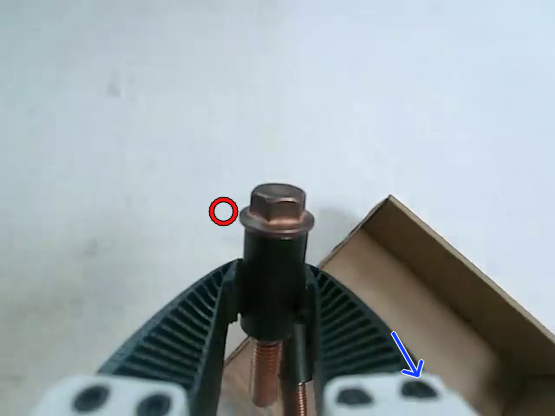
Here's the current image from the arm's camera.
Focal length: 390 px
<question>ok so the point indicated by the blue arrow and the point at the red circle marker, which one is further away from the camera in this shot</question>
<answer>the point at the red circle marker</answer>
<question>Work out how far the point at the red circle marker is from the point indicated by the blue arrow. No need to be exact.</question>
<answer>22cm</answer>
